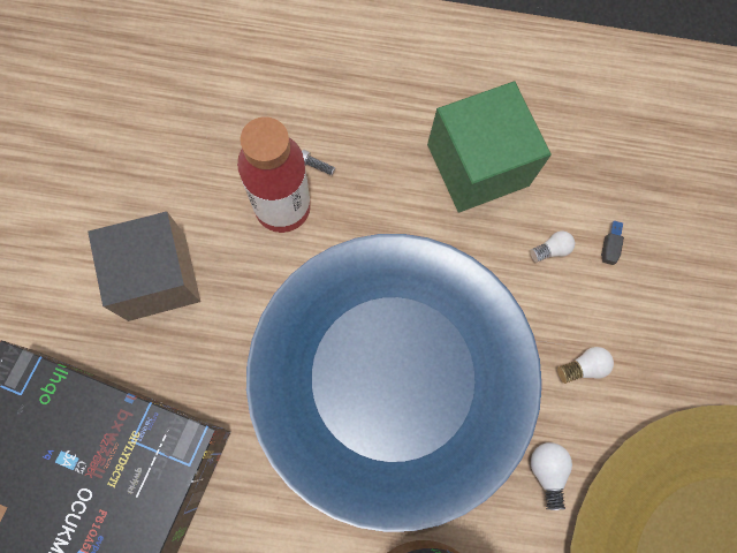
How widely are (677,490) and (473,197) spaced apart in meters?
0.262

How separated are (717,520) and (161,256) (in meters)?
0.439

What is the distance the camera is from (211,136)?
550 mm

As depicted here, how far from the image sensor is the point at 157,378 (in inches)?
19.71

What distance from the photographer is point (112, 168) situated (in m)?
0.540

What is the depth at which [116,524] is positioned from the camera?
41.9 centimetres

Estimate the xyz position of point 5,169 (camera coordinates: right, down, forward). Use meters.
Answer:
(-0.287, -0.084, 0.537)

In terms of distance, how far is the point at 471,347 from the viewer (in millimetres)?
509

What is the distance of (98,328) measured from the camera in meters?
0.508

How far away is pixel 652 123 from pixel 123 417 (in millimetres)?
472

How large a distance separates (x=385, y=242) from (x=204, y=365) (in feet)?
0.537

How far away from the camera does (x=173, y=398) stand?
0.498 meters

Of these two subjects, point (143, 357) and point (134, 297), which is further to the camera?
point (143, 357)

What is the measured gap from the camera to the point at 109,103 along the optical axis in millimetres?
554

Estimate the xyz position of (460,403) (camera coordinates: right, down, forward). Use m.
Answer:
(0.068, 0.094, 0.499)

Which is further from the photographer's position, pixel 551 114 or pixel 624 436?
pixel 551 114
